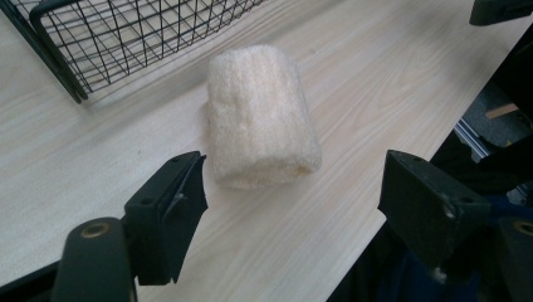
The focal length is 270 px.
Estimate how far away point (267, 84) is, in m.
0.155
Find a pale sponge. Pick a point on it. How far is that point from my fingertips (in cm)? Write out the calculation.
Where the fingertips would meet: pixel (289, 169), depth ≈ 11.4 cm
Pale sponge: pixel (265, 147), depth ≈ 14.0 cm
Forward = object depth - fingertip depth = 14.0 - 11.4 = 2.6 cm
Right of the fingertips ≈ -1.0 cm
Down from the fingertips ≈ -0.9 cm
Total distance = √(forward² + right² + down²) = √(2.6² + (-1.0)² + (-0.9)²) = 2.9 cm
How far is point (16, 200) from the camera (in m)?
0.154
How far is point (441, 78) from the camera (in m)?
0.303
